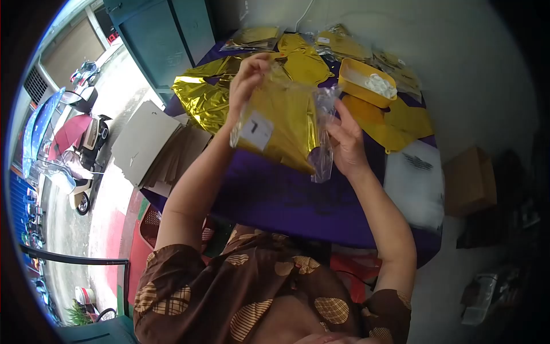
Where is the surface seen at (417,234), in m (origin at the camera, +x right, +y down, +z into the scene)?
(0.356, 0.162, 0.320)

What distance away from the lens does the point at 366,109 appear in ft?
1.480

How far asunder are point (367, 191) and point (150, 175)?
0.444 metres

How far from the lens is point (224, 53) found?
559mm

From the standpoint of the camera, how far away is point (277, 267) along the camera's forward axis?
0.261 metres

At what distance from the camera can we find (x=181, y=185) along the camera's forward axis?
27.2cm

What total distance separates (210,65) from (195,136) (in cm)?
33.9

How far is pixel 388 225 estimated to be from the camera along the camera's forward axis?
268 mm

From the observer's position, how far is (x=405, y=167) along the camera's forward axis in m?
0.370

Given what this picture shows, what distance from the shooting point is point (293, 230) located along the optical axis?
1.211 feet

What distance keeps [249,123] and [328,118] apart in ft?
0.529

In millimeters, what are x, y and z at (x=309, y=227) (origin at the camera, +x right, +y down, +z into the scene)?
(68, 122, 360)

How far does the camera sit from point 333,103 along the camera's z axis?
0.310 meters

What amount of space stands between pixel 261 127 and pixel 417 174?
41.9 centimetres

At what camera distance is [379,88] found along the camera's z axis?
416mm

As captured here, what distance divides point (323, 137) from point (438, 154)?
44.5 cm

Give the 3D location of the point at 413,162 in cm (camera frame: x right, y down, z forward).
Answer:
(37.4, -2.5, 37.7)
